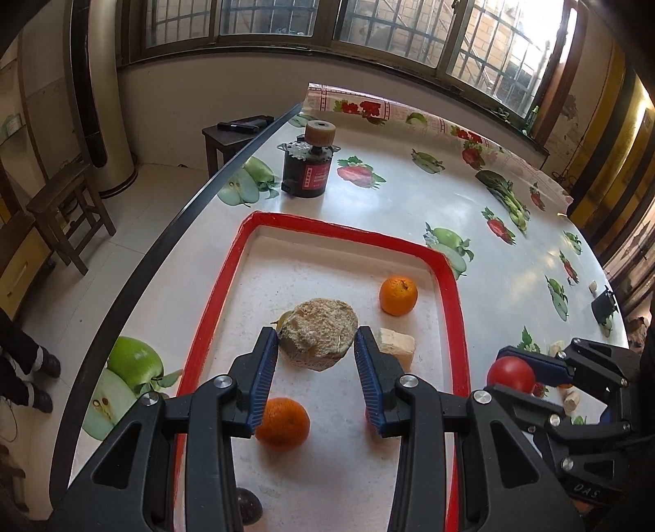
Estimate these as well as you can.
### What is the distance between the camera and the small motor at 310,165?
10.5 in

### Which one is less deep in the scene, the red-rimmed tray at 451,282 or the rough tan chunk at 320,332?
the rough tan chunk

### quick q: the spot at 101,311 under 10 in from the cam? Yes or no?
no

